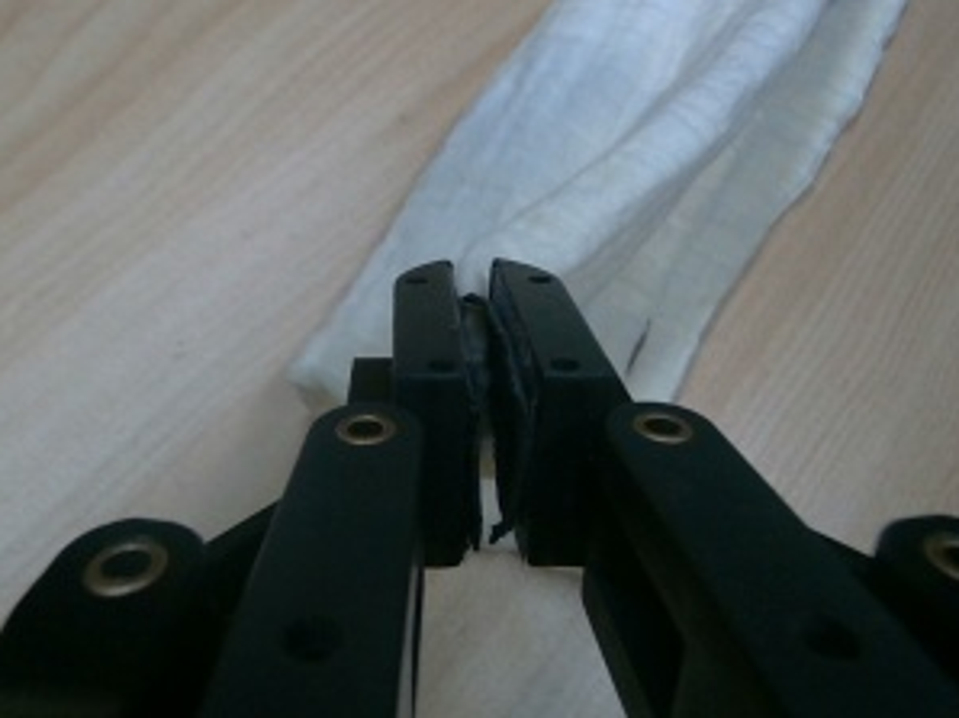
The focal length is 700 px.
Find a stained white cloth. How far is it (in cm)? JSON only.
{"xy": [642, 140], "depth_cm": 16.8}
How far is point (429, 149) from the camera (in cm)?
17.8
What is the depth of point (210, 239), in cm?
16.1
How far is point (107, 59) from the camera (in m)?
0.181
